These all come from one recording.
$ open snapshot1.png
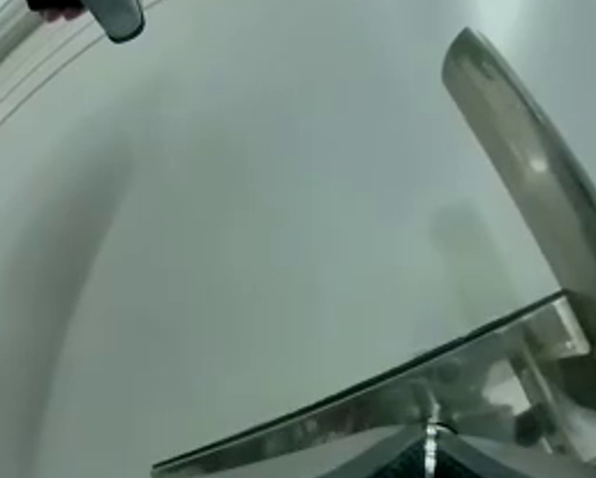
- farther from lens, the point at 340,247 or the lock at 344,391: point at 340,247
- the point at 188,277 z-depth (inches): 7.9
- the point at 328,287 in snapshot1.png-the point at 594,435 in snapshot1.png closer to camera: point at 594,435 in snapshot1.png
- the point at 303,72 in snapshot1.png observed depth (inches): 9.1
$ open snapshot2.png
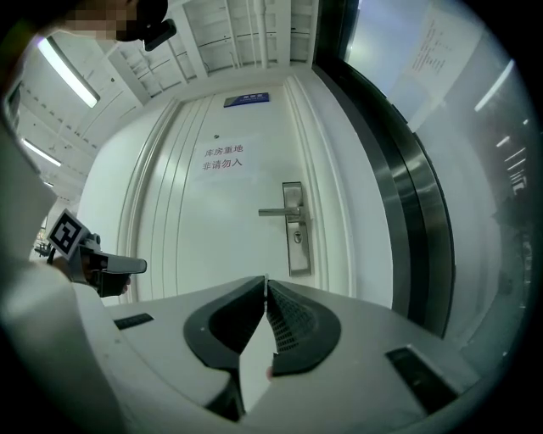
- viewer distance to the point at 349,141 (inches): 20.1
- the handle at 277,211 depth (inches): 15.4
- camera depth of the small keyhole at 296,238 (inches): 16.9
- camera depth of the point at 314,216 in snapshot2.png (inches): 16.9
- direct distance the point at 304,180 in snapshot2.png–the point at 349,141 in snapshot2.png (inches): 12.7
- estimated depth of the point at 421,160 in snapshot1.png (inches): 6.7
